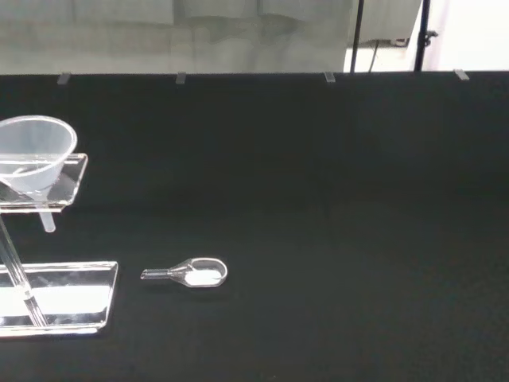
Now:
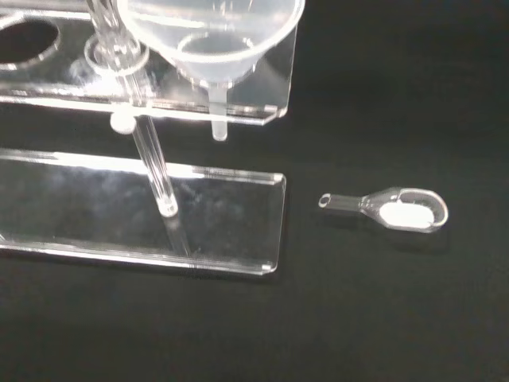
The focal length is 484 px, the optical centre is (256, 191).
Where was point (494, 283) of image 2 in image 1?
[259, 313]
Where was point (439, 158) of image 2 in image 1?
[229, 239]
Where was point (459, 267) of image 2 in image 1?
[236, 306]
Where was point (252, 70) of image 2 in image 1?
[56, 181]
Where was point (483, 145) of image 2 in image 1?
[259, 228]
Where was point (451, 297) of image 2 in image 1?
[229, 325]
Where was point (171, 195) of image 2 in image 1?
[26, 283]
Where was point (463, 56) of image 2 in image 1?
[250, 174]
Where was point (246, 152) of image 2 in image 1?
[91, 250]
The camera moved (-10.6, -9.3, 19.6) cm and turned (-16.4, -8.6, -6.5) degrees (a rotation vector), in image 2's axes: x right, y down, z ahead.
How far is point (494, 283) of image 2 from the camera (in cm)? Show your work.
Match in image 1: (259, 313)
Lens distortion: small
With the camera's turn undone = (259, 313) rotated by (16.4, 8.6, 6.5) degrees = (326, 176)
Shift in x = 326 - 494 = -168 px
Pixels from centre = 326 - 256 = 70 px
Depth = (focal length * move right - pixels from centre * move ahead) / shift = (484 * (-10.6) - 70 * 19.6) / (-168) = (-5130.4 - 1372) / (-168) = -6502.4 / (-168) = 38.7 cm
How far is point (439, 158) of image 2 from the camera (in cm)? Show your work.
Match in image 1: (229, 239)
Lens distortion: small
With the camera's turn undone = (229, 239) rotated by (16.4, 8.6, 6.5) degrees = (305, 100)
Shift in x = 305 - 439 = -134 px
Pixels from centre = 305 - 256 = 49 px
Depth = (focal length * move right - pixels from centre * move ahead) / shift = (484 * (-10.6) - 49 * 19.6) / (-134) = (-5130.4 - 960.4) / (-134) = -6090.8 / (-134) = 45.5 cm
